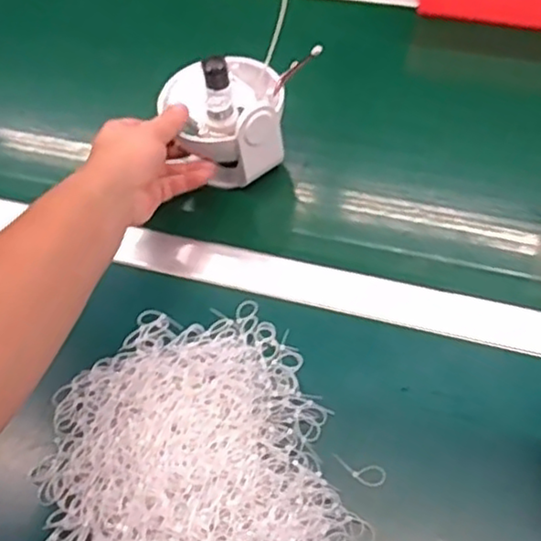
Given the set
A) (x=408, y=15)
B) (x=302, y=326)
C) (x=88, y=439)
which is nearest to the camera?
(x=88, y=439)

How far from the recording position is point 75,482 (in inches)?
19.39

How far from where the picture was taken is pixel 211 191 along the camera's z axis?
709mm

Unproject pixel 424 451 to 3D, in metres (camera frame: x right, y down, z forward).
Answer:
(0.115, 0.135, 0.488)

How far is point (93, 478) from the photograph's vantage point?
1.593ft

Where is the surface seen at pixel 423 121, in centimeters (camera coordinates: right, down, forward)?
(20.0, -19.4, 86.0)

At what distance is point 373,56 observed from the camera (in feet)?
2.683

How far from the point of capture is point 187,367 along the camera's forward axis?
525 mm

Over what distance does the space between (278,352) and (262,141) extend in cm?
19.9

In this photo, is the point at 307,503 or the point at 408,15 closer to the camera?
the point at 307,503

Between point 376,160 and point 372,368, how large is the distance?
12.03 inches

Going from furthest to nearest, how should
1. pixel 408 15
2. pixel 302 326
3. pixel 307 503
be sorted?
pixel 408 15
pixel 302 326
pixel 307 503

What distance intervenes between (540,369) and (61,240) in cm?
38.4

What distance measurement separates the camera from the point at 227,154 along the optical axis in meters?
0.620

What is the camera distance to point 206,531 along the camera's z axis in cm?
44.7

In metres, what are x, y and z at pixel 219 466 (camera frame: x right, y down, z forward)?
(-0.035, 0.138, 0.467)

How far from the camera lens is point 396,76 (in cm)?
83.1

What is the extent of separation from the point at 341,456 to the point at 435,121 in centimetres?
52.0

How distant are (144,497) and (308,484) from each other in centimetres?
11.4

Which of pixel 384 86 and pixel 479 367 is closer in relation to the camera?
pixel 479 367

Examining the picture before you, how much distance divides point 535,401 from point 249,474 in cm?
22.7

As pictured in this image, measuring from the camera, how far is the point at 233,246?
72.0cm

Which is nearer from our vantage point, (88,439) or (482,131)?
(88,439)
